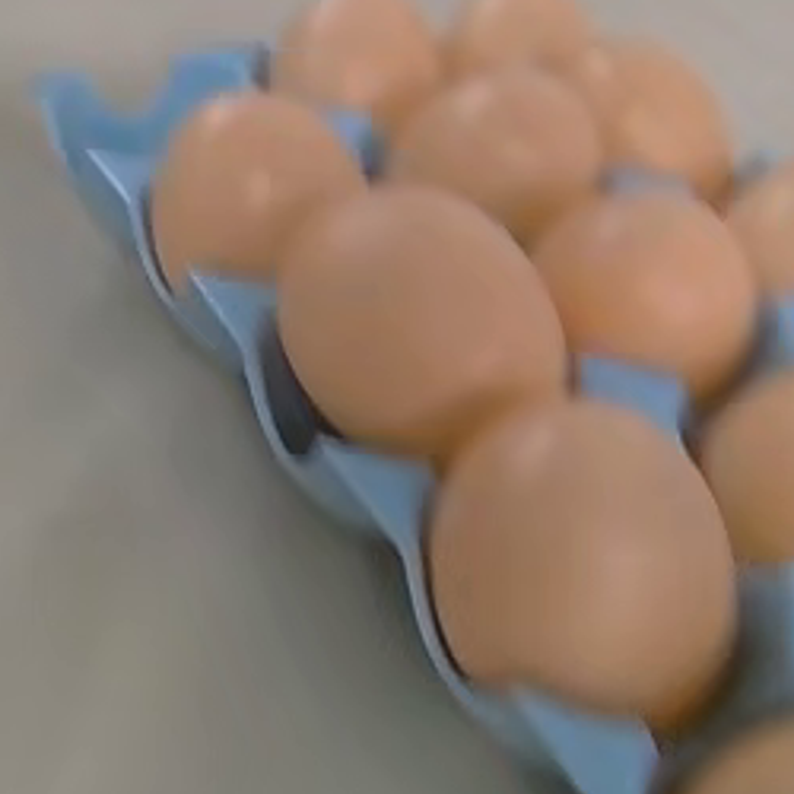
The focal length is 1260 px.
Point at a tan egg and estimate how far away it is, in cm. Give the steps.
Pixel: (579, 557)
Opposite edges: (430, 517), (736, 590)
Size in pixels = sqrt((736 - 430)**2 + (590 - 517)**2) = 315 px
Actual size ~ 4.3 cm
Distance from the camera = focal length * actual size / size in pixels = 1260 * 4.3 / 315 = 17.2 cm
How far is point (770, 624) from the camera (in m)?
0.175
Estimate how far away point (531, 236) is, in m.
0.245
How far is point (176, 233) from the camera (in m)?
0.228
